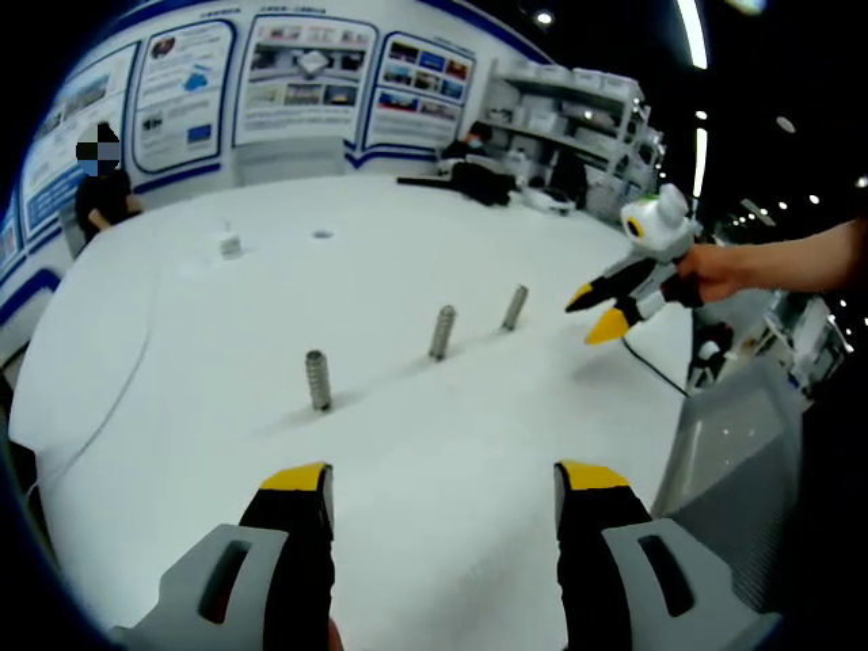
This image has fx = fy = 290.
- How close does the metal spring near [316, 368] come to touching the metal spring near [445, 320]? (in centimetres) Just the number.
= 10.6
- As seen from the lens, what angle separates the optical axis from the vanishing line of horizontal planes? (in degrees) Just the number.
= 37
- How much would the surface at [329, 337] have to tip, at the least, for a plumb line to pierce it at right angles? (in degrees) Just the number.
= 0
